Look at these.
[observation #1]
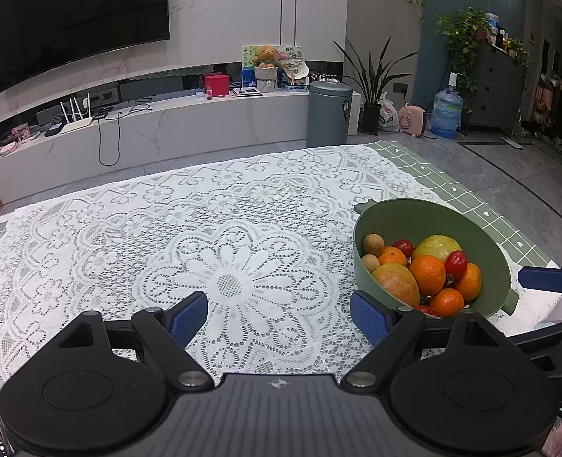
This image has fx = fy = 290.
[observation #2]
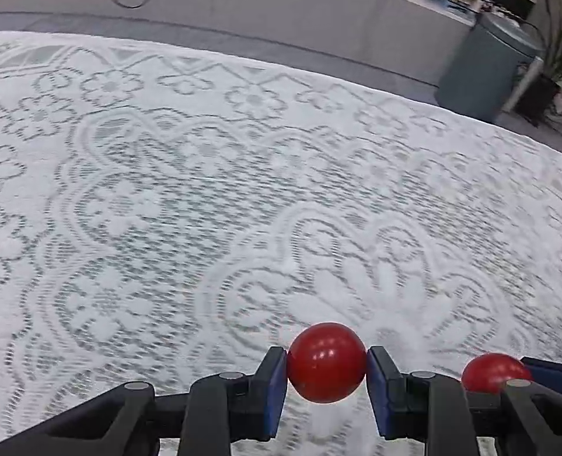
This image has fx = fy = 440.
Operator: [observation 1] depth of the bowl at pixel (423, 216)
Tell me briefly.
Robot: 14.0 inches.
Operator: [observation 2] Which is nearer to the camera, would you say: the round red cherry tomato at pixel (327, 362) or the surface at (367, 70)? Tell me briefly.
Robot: The round red cherry tomato at pixel (327, 362) is nearer.
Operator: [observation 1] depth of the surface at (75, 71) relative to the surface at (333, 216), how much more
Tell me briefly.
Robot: Depth difference is 28.5 inches.
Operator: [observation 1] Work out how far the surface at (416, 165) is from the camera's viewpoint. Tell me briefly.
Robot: The depth is 24.9 inches.
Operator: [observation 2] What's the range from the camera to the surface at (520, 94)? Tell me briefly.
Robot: Its depth is about 64.8 inches.
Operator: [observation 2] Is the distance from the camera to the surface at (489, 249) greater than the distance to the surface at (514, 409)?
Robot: yes
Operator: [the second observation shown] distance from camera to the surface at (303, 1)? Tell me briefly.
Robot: 53.1 inches, roughly.
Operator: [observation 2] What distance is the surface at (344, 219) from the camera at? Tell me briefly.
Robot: The surface at (344, 219) sits about 13.0 inches away.
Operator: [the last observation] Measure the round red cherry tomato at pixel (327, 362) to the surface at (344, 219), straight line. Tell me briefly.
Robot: They're about 7.8 inches apart.
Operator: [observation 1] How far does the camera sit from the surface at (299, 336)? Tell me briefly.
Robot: About 11.4 inches from the camera.
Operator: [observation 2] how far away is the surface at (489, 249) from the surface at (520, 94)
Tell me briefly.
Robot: Straight line: 65.5 inches.
